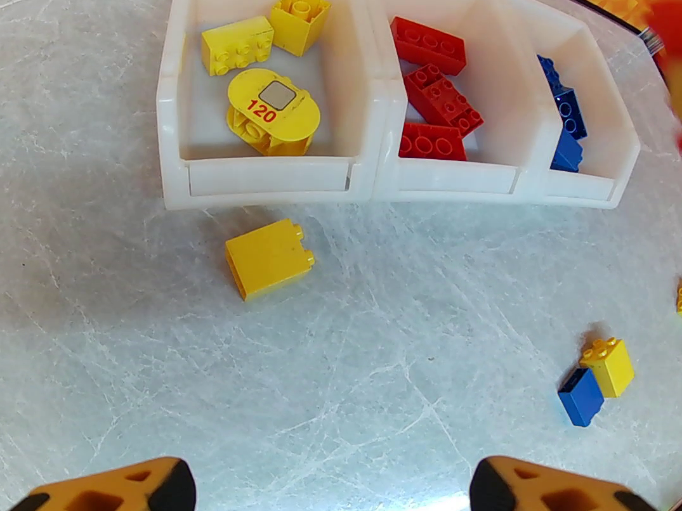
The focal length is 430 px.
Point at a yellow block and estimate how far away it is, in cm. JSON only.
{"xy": [606, 366], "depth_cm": 26.8}
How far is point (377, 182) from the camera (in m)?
0.245
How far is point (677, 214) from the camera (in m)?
0.385
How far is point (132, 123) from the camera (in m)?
0.261
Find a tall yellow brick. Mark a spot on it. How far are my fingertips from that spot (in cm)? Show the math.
Where the fingertips would meet: at (299, 460), depth ≈ 9.2 cm
Tall yellow brick: at (268, 257), depth ≈ 23.0 cm
Ahead = object depth − fingertip depth = 23.0 − 9.2 = 13.8 cm
Right of the fingertips ≈ -2.3 cm
Down from the fingertips ≈ -4.9 cm
Total distance = √(ahead² + right² + down²) = √(13.8² + (-2.3)² + (-4.9)²) = 14.8 cm
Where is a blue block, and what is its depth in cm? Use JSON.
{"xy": [582, 395], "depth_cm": 27.5}
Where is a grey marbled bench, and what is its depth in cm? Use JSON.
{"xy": [108, 336], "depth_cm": 23.0}
